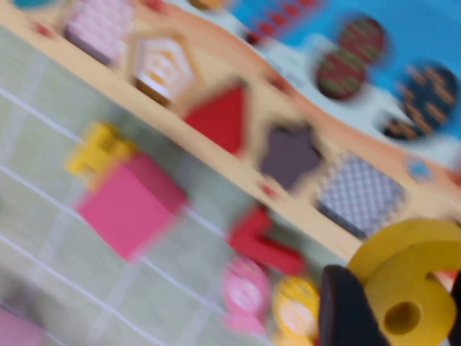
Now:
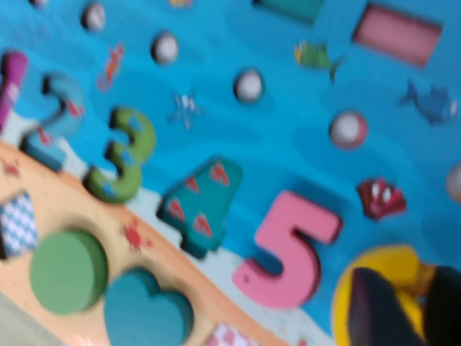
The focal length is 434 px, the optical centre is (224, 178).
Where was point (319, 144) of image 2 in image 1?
out of view
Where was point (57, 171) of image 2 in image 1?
out of view
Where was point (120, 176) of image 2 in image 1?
out of view
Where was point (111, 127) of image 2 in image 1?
out of view
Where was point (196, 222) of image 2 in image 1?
out of view
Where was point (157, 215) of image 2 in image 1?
out of view
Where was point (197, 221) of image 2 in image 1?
out of view
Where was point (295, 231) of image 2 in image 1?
out of view
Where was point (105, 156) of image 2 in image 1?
out of view
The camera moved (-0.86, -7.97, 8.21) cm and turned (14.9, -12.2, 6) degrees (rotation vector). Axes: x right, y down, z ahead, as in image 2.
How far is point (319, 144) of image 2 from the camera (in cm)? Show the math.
In image 1: out of view, so can't triangulate
Depth ≈ 15.2 cm
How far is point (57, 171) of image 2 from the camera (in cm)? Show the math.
In image 1: out of view, so can't triangulate
Depth ≈ 19.4 cm
